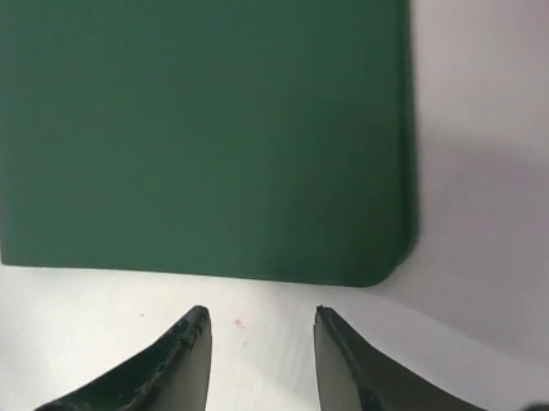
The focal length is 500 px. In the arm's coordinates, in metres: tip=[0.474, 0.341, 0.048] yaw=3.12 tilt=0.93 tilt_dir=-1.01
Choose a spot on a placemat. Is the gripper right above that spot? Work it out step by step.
Placemat: at (196, 116)
Going straight down, the gripper lands at: (306, 301)
Error right in the image ≈ -0.044 m
Error up in the image ≈ 0.065 m
Image right, in the arm's axes = (cos(yaw), sin(yaw)) = (cos(3.12), sin(3.12)) = (-1.000, 0.022)
Image up, in the arm's axes = (-sin(yaw), cos(yaw)) = (-0.022, -1.000)
Move = error right × image right + error up × image up = -0.044 × (-1.000, 0.022) + 0.065 × (-0.022, -1.000) = (0.043, -0.066) m
Goal = tip + move = (0.474, 0.341) + (0.043, -0.066) = (0.517, 0.275) m
Length of the move = √(0.043² + (-0.066)²) = 0.079 m
Lined up (within 0.02 m)? 0.079 ≥ 0.02, so no
